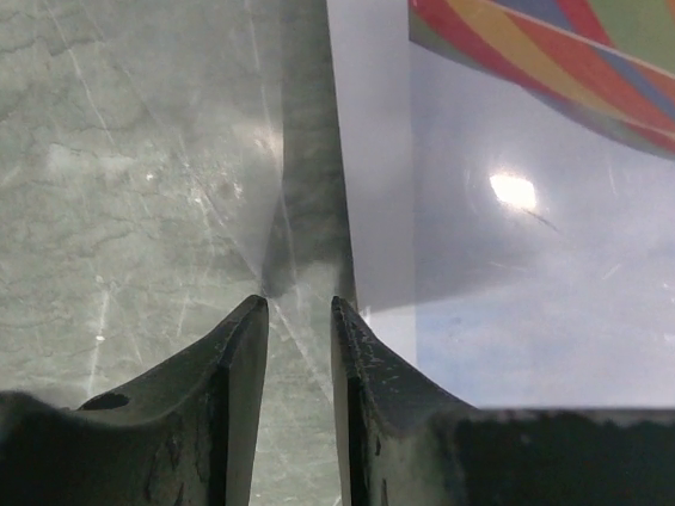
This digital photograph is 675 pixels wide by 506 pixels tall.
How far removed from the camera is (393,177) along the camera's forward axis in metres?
0.130

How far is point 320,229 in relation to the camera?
0.469ft

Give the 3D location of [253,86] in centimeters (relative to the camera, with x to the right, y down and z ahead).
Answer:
(-2.0, -3.9, 12.1)

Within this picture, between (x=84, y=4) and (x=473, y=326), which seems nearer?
(x=84, y=4)

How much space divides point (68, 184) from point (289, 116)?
6.4 cm

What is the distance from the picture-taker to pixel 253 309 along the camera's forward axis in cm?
12.7

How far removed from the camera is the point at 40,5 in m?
0.111

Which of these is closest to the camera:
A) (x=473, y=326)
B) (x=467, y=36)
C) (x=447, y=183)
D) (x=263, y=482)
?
(x=467, y=36)

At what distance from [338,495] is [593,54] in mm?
185

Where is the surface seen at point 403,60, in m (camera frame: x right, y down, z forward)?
(0.014, -0.043, 0.113)

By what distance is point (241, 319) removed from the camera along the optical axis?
119 millimetres

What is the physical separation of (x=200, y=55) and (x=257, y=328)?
2.59 inches

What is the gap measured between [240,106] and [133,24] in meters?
0.030

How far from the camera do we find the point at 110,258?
0.149 meters

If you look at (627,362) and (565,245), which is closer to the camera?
(565,245)

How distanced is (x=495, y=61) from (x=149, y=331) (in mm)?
128

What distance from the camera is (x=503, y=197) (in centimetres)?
13.2

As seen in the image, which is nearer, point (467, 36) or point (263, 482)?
point (467, 36)

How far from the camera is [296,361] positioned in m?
0.171

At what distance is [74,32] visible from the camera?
0.114 m

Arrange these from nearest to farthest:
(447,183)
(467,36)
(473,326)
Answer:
(467,36), (447,183), (473,326)

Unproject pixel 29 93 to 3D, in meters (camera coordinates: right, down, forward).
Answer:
(-0.075, -0.039, 0.122)
